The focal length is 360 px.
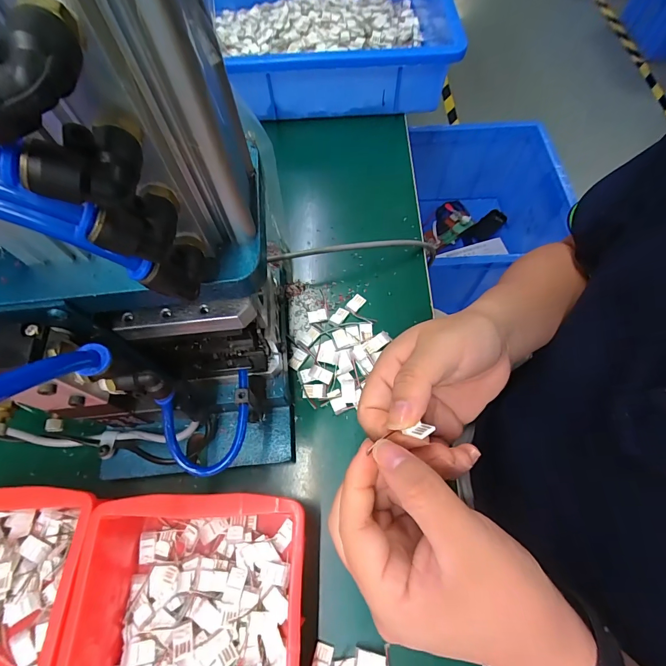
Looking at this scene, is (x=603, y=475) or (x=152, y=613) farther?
(x=603, y=475)

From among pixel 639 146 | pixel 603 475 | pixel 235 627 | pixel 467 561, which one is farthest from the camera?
pixel 639 146

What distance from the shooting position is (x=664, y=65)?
1.213 m

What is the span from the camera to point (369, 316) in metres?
0.341

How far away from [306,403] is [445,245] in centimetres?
76.8

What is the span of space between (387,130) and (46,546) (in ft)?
1.722

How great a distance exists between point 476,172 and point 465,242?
0.567 ft

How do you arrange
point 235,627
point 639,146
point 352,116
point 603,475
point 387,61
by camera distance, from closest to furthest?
1. point 235,627
2. point 603,475
3. point 387,61
4. point 352,116
5. point 639,146

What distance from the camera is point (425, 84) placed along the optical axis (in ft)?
1.332

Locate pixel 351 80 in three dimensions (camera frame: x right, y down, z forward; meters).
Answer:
(0.020, -0.279, 0.399)

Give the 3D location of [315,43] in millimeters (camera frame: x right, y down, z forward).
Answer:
(-21, -356, 443)

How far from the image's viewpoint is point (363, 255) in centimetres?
36.7

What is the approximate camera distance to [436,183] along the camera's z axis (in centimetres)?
96.2

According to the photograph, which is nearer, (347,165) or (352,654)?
(352,654)

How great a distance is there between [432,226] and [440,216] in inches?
1.27

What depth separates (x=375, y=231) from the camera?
1.253 ft

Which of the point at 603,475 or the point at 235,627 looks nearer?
the point at 235,627

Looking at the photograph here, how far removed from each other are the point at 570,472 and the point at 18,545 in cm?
40.7

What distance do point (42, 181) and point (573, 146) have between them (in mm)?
1839

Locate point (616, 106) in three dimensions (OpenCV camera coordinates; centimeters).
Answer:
(103.8, -82.7, 132.0)

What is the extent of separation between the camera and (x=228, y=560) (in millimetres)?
252

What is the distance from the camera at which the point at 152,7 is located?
88 mm

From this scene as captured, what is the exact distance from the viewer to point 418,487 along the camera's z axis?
0.170 m
